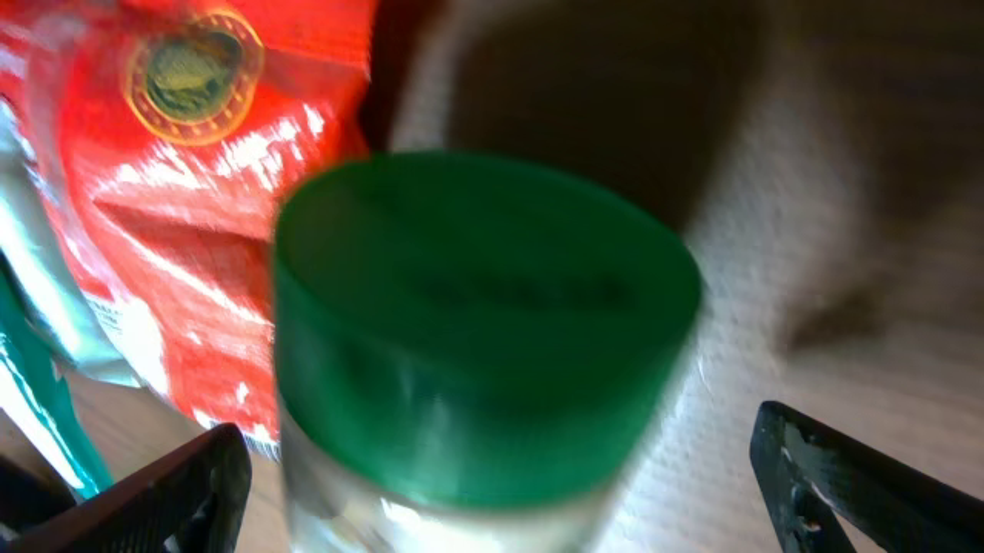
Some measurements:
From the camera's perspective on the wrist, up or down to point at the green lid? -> Up
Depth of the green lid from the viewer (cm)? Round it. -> 7 cm
